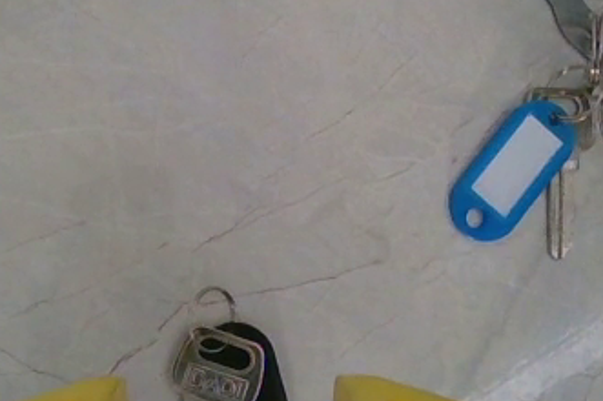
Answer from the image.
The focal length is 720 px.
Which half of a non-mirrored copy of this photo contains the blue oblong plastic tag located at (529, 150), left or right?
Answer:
Right.
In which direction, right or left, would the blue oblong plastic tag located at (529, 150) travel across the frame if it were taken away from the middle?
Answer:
Right.
